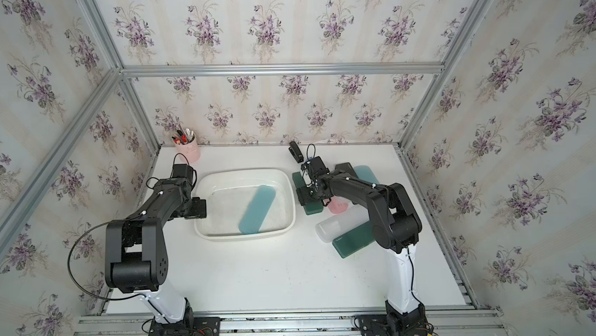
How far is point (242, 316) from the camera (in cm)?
78.2
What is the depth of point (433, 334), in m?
0.72
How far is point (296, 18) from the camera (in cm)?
86.3
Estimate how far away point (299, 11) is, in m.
0.85
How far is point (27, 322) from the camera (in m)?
0.61
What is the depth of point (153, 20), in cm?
84.8
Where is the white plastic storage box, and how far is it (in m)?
(229, 192), 1.060 m
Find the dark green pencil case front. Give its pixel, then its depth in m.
(347, 244), 0.909 m
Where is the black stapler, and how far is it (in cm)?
(295, 151), 116.3 cm
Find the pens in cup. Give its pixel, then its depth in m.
(180, 139), 1.080 m
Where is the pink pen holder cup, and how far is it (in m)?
(191, 149), 1.099 m
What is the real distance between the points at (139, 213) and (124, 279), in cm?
12.4
